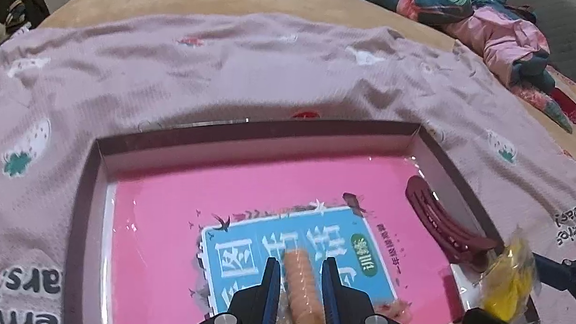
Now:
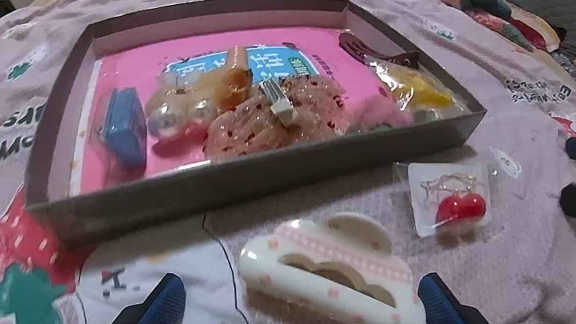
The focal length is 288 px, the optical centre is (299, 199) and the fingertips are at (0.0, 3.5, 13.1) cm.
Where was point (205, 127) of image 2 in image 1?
out of view
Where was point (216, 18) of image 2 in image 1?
[262, 144]
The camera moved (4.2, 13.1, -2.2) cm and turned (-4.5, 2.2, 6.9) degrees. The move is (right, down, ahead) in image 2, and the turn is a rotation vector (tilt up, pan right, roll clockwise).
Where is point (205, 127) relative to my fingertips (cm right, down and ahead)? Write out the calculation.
In image 1: out of view, so can't triangulate
Depth ≈ 15.7 cm
Right of the camera ≈ -5.4 cm
Down from the camera ≈ -4.1 cm
From the fingertips = (right, down, depth) − fingertips = (-5.4, -4.1, 15.7) − (0.0, 3.5, 13.1) = (-5.4, -7.6, 2.6) cm
Between the fingers? no
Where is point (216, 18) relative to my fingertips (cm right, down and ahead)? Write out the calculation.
In image 1: (262, 144)
Lens distortion: too large to triangulate
Depth ≈ 25.1 cm
Right of the camera ≈ -8.8 cm
Down from the camera ≈ -19.0 cm
From the fingertips = (right, down, depth) − fingertips = (-8.8, -19.0, 25.1) − (0.0, 3.5, 13.1) = (-8.8, -22.5, 12.0) cm
Between the fingers? no
